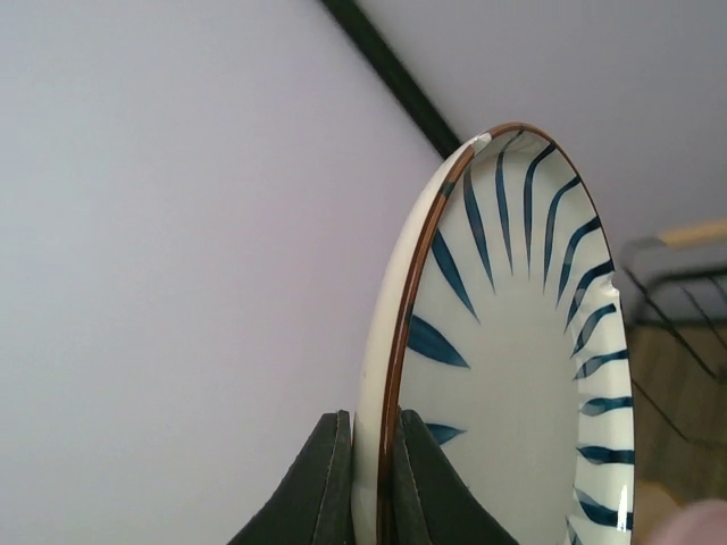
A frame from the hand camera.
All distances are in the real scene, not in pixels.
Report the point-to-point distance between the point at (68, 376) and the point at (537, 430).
~39.3 centimeters
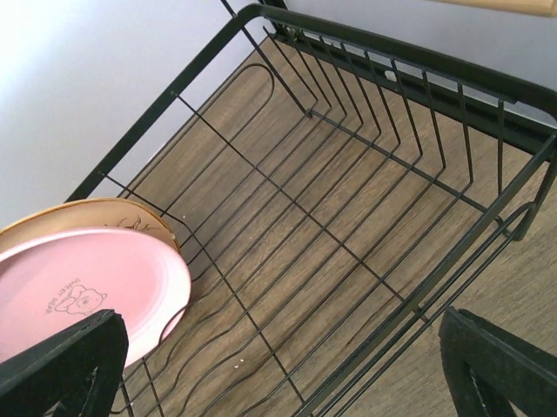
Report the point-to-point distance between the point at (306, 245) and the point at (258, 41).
~43.9 centimeters
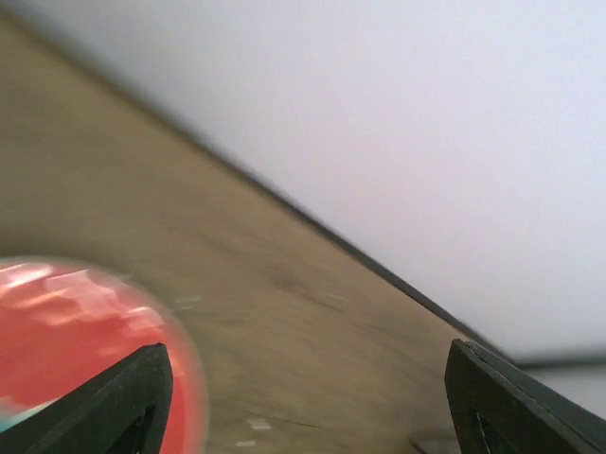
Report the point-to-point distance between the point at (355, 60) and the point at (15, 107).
~27.7 centimeters
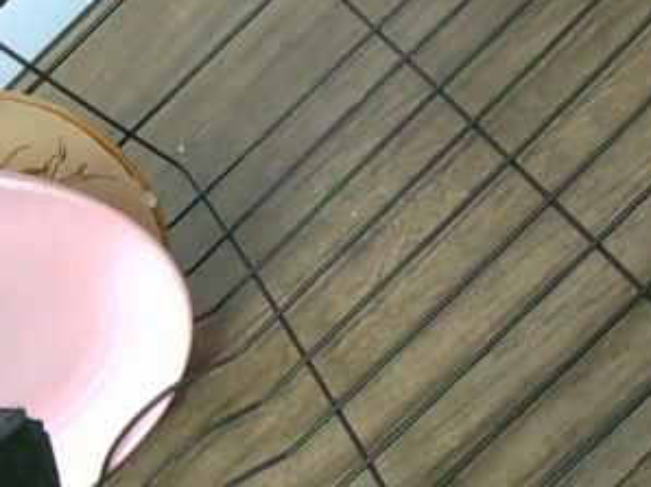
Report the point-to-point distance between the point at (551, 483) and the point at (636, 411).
~4.4 centimeters
